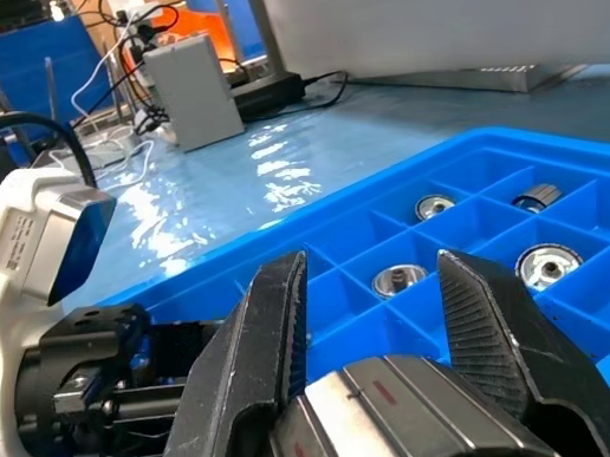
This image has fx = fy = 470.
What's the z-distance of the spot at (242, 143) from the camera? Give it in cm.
79.2 centimeters.
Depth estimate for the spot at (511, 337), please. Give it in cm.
7.0 centimeters.
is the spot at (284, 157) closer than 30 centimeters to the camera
No.
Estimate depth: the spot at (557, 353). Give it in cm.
6.7 centimeters.
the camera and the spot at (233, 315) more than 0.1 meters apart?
No.
